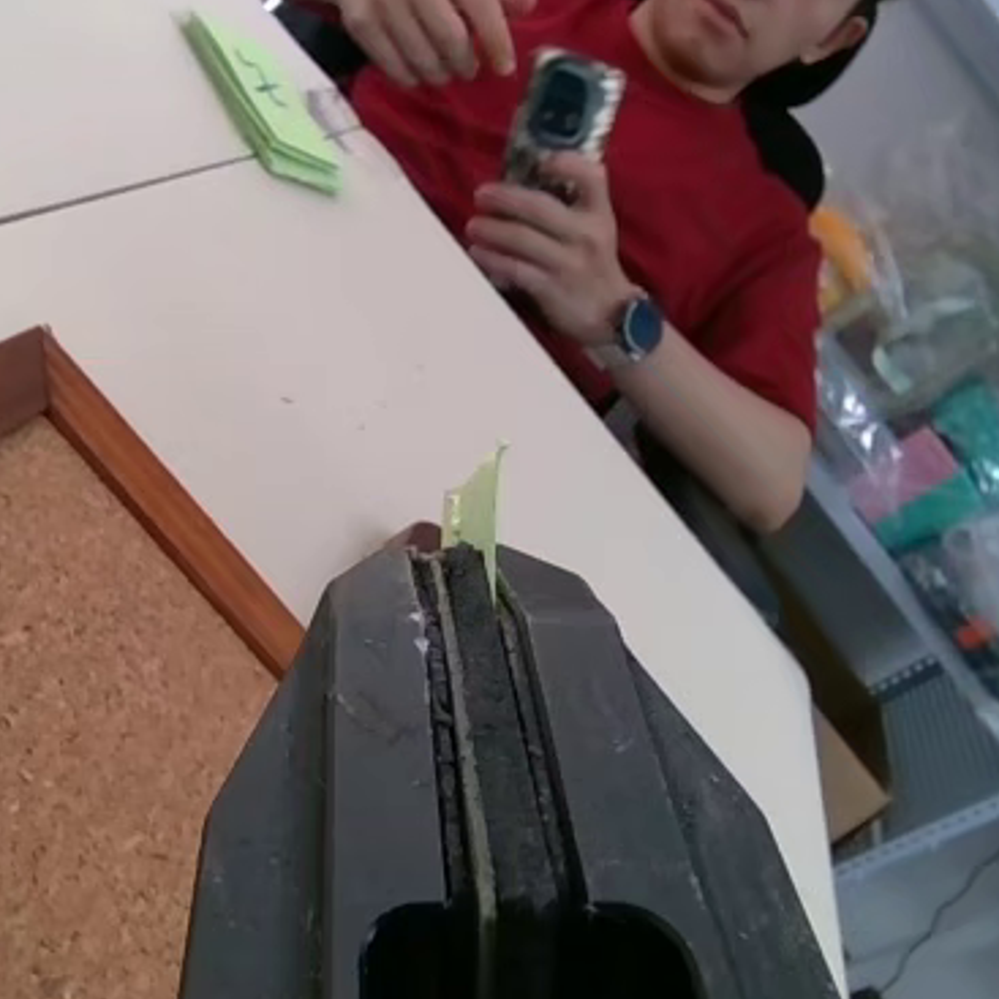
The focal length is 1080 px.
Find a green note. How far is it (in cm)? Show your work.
Location: (268, 107)
Opposite edges: (211, 20), (320, 190)
Size in pixels = √((320 - 211)² + (190 - 20)²) = 202 px
True size ≈ 9.2 cm
Distance = focal length × true size / size in pixels = 1080 × 9.2 / 202 = 49.2 cm
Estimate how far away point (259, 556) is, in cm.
28.8
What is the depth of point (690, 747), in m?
0.069
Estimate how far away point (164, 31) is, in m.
0.469
